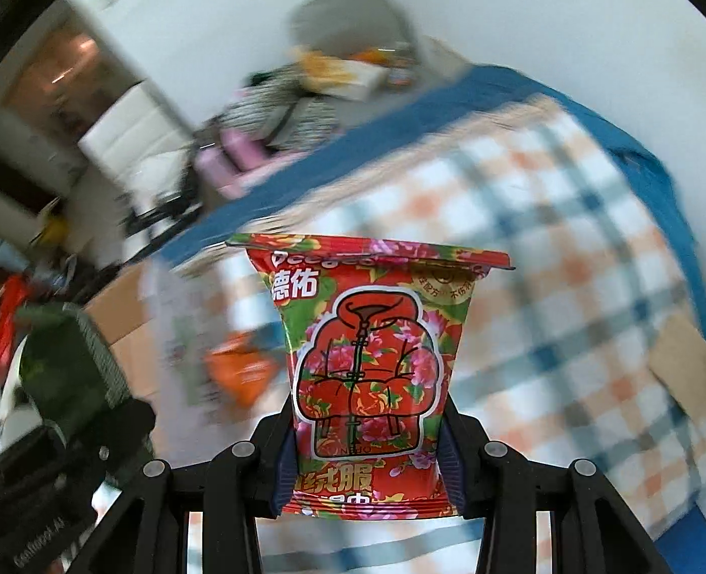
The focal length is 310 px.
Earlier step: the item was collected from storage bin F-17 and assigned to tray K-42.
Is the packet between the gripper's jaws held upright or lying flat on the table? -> The packet is held upright between the jaws.
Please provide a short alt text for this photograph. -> A robotic gripper holds a floral packet above a table covered with a checked cloth.
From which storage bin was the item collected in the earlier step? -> The item was collected from storage bin F-17.
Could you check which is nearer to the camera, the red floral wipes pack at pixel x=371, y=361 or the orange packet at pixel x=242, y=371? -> The red floral wipes pack is closer to the camera.
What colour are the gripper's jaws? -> The gripper's jaws are black.
